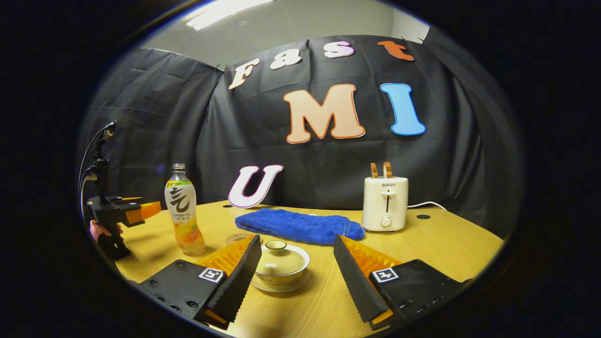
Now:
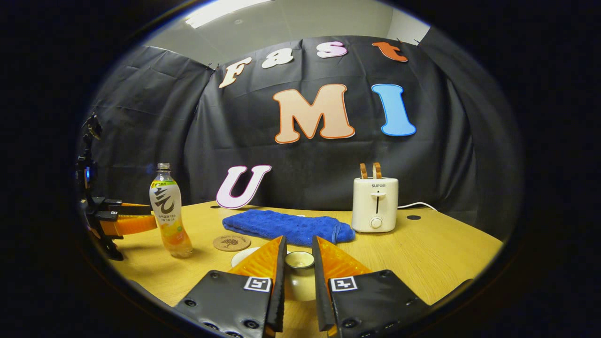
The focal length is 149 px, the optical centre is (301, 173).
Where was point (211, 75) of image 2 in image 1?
[220, 76]
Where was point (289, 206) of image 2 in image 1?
[300, 205]
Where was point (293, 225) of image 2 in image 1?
[305, 224]
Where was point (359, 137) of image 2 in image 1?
[370, 137]
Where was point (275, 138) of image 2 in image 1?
[286, 138]
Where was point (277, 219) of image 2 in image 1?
[289, 218]
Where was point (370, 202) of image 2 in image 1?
[380, 201]
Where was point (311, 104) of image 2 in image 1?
[321, 104]
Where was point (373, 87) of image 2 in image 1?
[382, 86]
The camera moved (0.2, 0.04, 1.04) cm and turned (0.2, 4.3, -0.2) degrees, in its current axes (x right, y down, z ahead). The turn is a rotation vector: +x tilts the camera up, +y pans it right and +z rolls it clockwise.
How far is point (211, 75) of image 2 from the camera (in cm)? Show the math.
In image 1: (220, 76)
Lens distortion: too large to triangulate
Depth ≈ 100.2 cm
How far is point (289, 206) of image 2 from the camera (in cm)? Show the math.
In image 1: (300, 205)
Lens distortion: too large to triangulate
Depth ≈ 80.8 cm
